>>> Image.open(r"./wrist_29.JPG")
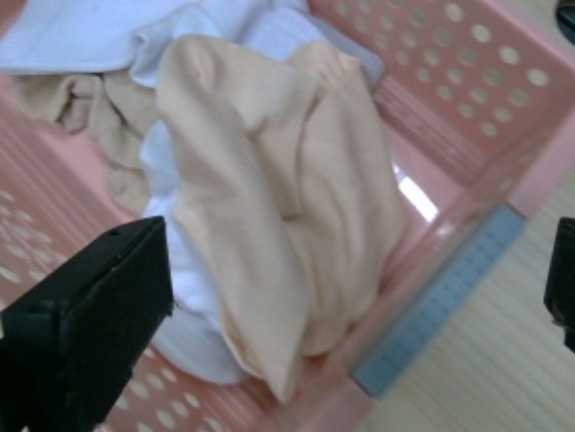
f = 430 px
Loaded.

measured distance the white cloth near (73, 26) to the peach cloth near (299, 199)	6.7 inches.
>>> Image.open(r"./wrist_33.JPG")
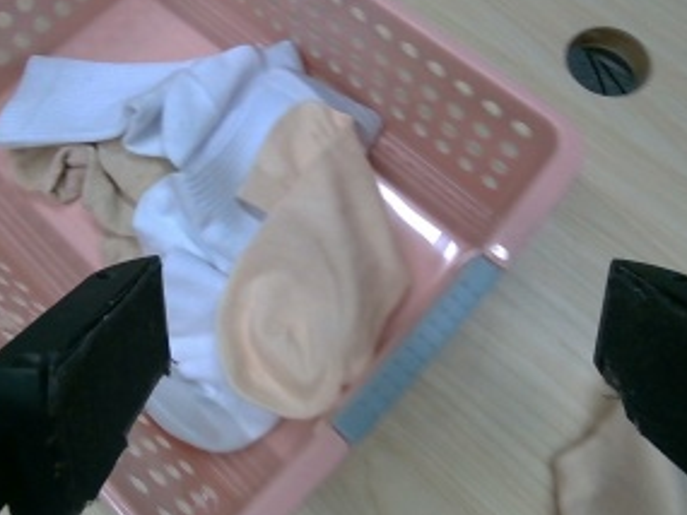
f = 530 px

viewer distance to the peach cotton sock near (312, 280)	9.4 inches.
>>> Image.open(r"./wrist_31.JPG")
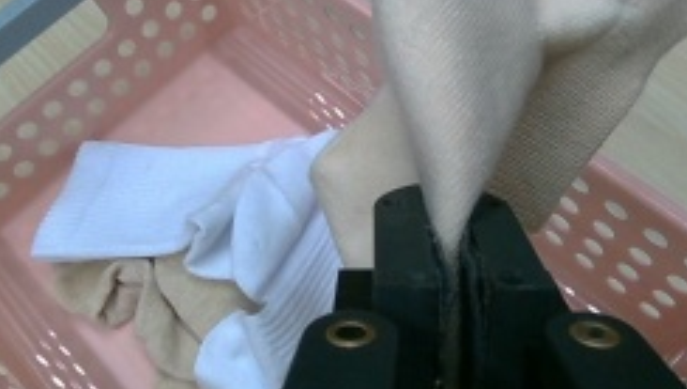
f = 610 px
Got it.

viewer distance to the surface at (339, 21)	9.9 inches.
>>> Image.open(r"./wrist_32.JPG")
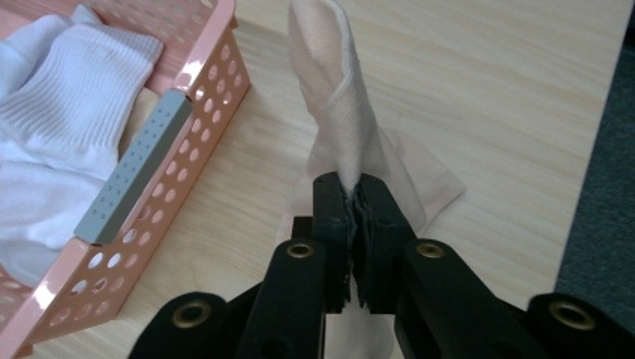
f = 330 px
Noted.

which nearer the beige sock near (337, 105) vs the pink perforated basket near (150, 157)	The beige sock.
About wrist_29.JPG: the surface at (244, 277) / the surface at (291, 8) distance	6.1 inches.
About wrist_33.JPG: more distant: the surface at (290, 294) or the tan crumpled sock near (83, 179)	The tan crumpled sock near (83, 179).
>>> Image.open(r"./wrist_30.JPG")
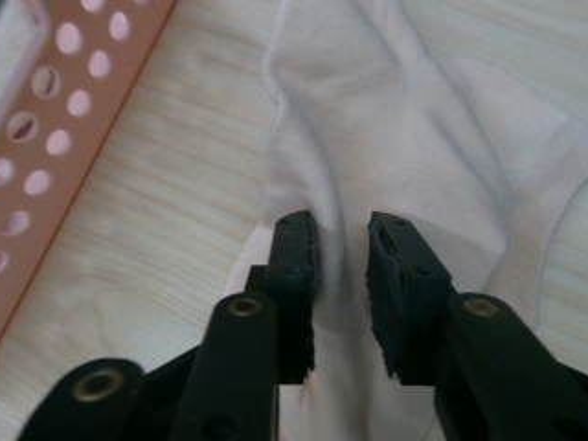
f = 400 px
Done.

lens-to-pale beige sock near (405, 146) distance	4.8 inches.
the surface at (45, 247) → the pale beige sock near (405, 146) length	5.3 inches.
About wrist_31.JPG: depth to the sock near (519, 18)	3.6 inches.
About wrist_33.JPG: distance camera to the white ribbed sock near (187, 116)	10.0 inches.
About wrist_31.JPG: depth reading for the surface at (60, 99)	11.6 inches.
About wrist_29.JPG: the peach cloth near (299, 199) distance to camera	7.8 inches.
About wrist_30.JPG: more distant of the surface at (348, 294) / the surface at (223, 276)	The surface at (223, 276).
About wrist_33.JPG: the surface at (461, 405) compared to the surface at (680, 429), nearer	The surface at (680, 429).
